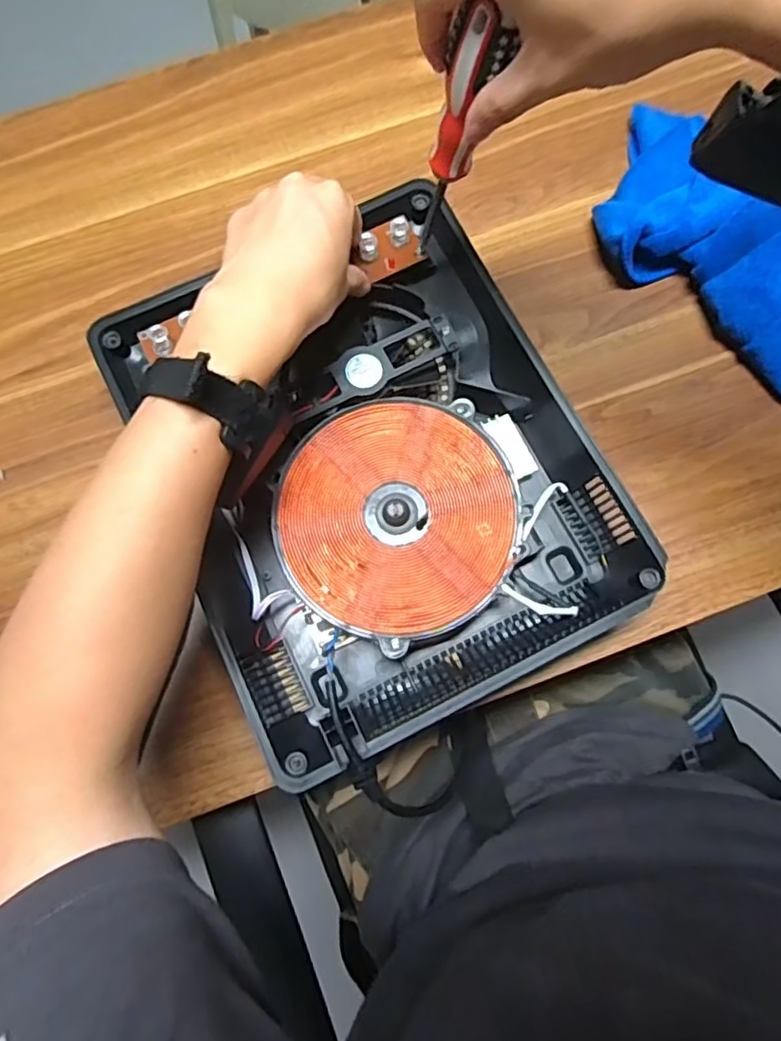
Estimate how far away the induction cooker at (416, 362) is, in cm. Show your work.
Edge pixels: (199, 276), (406, 740)
Actual size ≈ 34.8 cm
Apparent size = √((406 − 199)² + (740 − 276)²) = 508 px
Focal length ≈ 630 px
Distance = focal length × actual size / apparent size = 630 × 34.8 / 508 = 43.2 cm
